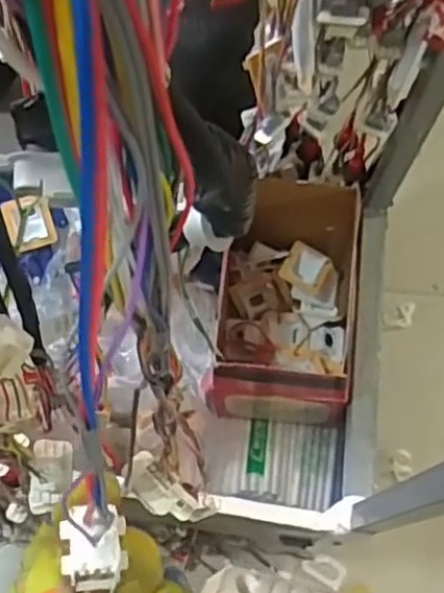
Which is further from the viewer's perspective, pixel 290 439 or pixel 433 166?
pixel 433 166

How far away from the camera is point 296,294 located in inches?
40.99

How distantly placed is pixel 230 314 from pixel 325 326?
144 mm

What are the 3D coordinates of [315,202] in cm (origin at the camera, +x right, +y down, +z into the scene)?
(12.5, -12.6, 98.6)

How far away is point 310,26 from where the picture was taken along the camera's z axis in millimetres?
687

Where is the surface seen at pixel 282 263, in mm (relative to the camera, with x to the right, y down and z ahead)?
(87, -46, 1033)

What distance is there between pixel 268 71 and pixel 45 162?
527mm

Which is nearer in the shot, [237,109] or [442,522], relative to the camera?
[237,109]

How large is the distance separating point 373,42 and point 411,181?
119.9 centimetres

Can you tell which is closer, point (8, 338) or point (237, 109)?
point (8, 338)

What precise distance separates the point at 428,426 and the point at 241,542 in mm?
366

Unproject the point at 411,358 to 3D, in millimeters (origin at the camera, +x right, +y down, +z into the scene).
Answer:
(324, 108, 1241)

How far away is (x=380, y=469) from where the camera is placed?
3.862 ft

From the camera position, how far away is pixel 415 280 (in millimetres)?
1930

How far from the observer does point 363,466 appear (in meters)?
0.864

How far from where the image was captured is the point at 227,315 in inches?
42.29

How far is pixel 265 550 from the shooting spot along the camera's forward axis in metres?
1.129

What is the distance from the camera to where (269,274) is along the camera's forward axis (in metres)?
1.045

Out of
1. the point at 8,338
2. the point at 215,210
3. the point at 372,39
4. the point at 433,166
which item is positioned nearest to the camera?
the point at 8,338

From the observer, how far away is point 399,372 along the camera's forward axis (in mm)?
1234

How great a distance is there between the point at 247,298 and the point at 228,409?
0.184 meters

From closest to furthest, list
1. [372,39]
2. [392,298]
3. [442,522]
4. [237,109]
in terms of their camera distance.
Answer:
[372,39] < [237,109] < [442,522] < [392,298]

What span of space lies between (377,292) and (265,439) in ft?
0.849
